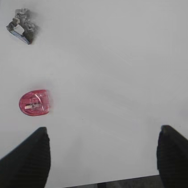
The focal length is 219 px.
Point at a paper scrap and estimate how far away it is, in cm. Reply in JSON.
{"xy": [22, 26], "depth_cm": 30.5}
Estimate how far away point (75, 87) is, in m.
0.334
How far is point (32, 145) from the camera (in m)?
0.094
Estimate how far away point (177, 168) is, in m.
0.093
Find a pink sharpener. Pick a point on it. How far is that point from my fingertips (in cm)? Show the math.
Where the fingertips would meet: at (102, 132), depth ≈ 12.1 cm
Pink sharpener: at (35, 103), depth ≈ 32.0 cm
Ahead = object depth − fingertip depth = 32.0 − 12.1 = 19.9 cm
Right of the fingertips ≈ -9.9 cm
Down from the fingertips ≈ -0.1 cm
Distance = √(ahead² + right² + down²) = √(19.9² + (-9.9)² + (-0.1)²) = 22.2 cm
